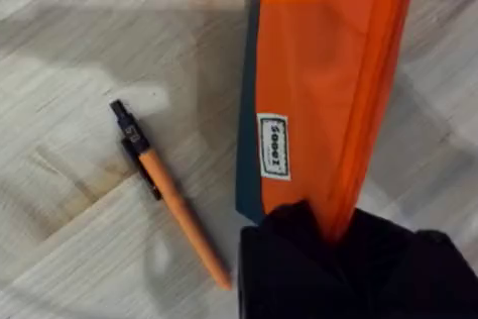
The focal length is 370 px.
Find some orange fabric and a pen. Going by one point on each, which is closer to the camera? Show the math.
Orange fabric: pixel (329, 39), depth ≈ 16.5 cm
Pen: pixel (140, 151), depth ≈ 21.8 cm
Comparison: 16.5 < 21.8
Closer: orange fabric
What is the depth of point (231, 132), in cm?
24.0
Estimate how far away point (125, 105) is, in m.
0.22
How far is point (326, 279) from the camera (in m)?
0.14
